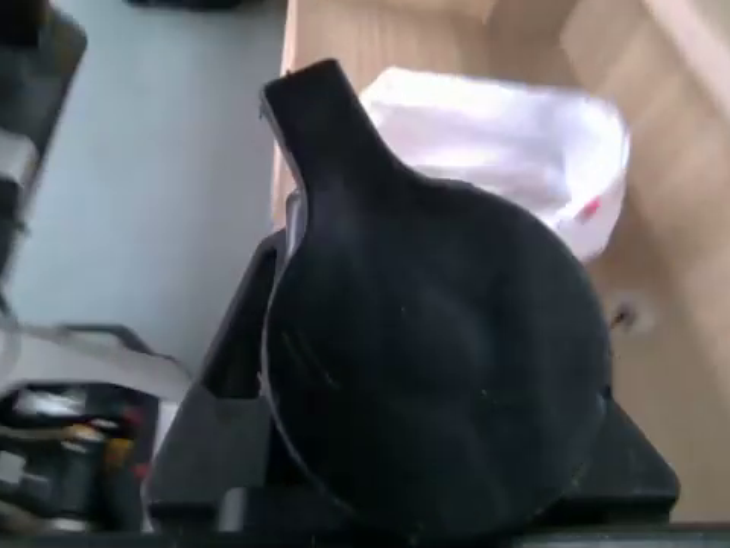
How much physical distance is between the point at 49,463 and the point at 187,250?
0.687m

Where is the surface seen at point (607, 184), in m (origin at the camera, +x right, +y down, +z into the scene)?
(0.255, -0.094, 0.545)

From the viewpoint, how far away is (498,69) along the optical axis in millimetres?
840

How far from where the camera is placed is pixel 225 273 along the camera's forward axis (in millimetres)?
1332

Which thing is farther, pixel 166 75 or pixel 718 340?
pixel 166 75

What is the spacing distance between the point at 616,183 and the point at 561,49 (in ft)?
1.634

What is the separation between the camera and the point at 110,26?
180.5 centimetres

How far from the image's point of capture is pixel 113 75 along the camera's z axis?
166.7 cm

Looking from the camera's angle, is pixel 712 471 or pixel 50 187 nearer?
pixel 712 471

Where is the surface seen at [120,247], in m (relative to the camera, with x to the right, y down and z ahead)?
(-0.660, -0.073, 1.297)

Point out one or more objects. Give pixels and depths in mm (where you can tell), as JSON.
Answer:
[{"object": "dark flat pack", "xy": [434, 366]}, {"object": "bag", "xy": [496, 130], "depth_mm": 604}]

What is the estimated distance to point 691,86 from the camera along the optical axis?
0.627 metres

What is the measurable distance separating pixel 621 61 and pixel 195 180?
3.817 feet

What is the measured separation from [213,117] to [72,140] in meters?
0.456

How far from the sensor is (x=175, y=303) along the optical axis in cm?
124.7

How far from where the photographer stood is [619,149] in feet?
1.789

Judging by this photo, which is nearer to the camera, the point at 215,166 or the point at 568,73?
the point at 568,73

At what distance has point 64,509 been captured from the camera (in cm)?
74.4
